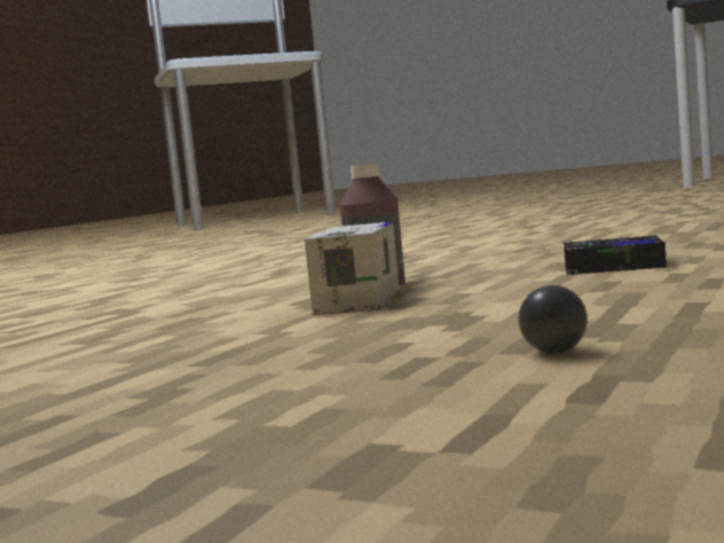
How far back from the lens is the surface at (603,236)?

49.9 in from the camera.

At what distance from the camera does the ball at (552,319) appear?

Estimated at 21.8 in.

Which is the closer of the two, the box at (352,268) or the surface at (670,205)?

The box at (352,268) is in front.

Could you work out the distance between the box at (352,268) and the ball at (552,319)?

It's about 11.6 in.

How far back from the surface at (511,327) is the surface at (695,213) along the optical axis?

Close to 31.6 in.

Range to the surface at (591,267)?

36.0 in.

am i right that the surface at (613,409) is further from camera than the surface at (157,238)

No

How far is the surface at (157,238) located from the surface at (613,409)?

Roughly 78.4 in.

